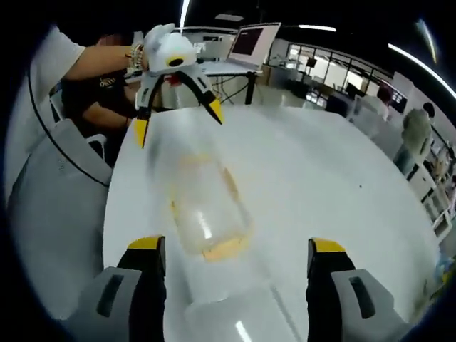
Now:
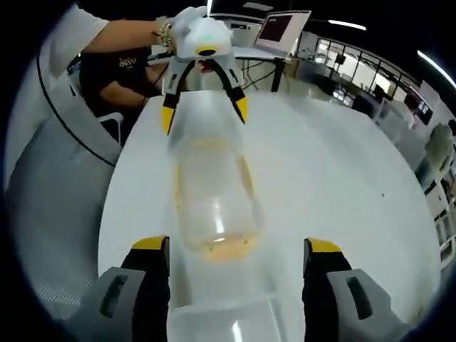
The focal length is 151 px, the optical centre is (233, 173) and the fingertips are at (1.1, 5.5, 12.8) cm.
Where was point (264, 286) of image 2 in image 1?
[261, 277]
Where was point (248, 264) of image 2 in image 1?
[243, 260]
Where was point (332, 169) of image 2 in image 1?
[309, 170]
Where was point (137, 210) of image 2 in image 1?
[136, 224]
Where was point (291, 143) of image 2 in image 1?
[268, 151]
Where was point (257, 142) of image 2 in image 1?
[237, 153]
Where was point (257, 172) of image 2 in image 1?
[239, 180]
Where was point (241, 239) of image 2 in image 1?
[234, 239]
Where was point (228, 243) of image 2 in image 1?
[223, 243]
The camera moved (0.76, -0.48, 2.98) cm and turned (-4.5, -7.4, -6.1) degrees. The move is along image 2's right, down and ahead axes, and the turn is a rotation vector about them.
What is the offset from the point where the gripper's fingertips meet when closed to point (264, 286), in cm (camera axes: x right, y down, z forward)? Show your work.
Match in image 1: (261, 277)
Lens distortion: too large to triangulate
Depth by eye ≈ 13.8 cm
Right of the camera ≈ 3.6 cm
Down from the camera ≈ 13.3 cm
Offset = (right, down, depth) − fingertips = (3.6, 13.3, 13.8) − (1.1, 5.5, 12.8) = (2.5, 7.8, 1.0) cm
If I closed now, would that point be between the fingertips? no
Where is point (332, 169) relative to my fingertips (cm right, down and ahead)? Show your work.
Match in image 1: (309, 170)
Lens distortion: too large to triangulate
Depth by eye ≈ 27.3 cm
Right of the camera ≈ 21.0 cm
Down from the camera ≈ -0.9 cm
Offset = (right, down, depth) − fingertips = (21.0, -0.9, 27.3) − (1.1, 5.5, 12.8) = (19.9, -6.4, 14.5) cm
If I closed now, would that point be between the fingertips? no
